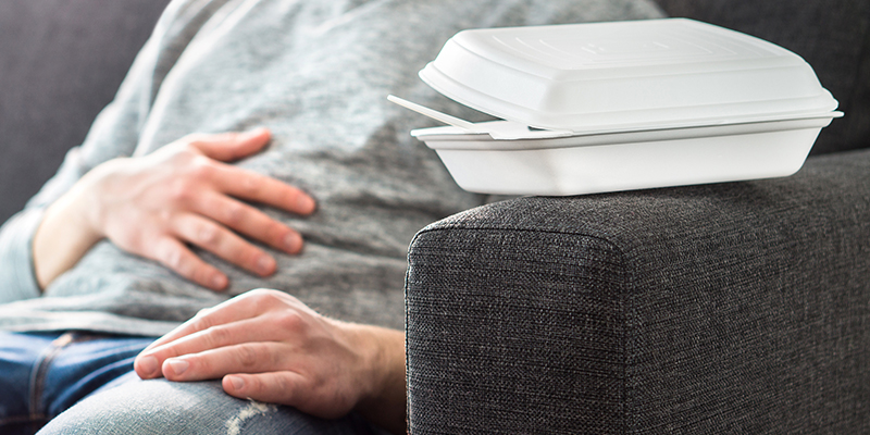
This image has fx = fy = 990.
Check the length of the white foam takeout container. Physically, the white foam takeout container is about 24.5 centimeters in length.
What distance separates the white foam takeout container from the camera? Measured from the camera, the white foam takeout container is 53.5 centimeters away.
